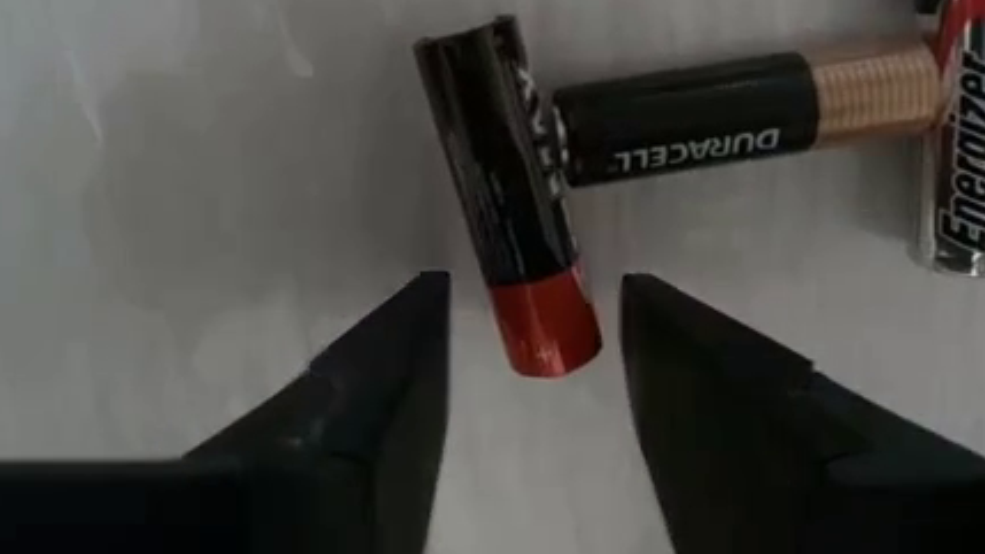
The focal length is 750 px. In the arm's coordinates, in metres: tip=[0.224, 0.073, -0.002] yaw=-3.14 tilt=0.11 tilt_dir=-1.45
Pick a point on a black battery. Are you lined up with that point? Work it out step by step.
Black battery: at (501, 166)
Spot straight below the gripper: (535, 297)
Gap right in the picture ≈ -0.006 m
Gap up in the picture ≈ 0.021 m
Picture right, in the arm's axes = (cos(yaw), sin(yaw)) = (cos(-3.14), sin(-3.14)) = (-1.000, -0.002)
Picture up, in the arm's axes = (-sin(yaw), cos(yaw)) = (0.002, -1.000)
Move = gap right · picture right + gap up · picture up = -0.006 · (-1.000, -0.002) + 0.021 · (0.002, -1.000) = (0.006, -0.021) m
Target = tip + move = (0.224, 0.073) + (0.006, -0.021) = (0.230, 0.052) m
Length of the move = √(0.006² + (-0.021)²) = 0.022 m
Lined up (within 0.02 m)? 0.022 ≥ 0.02, so no
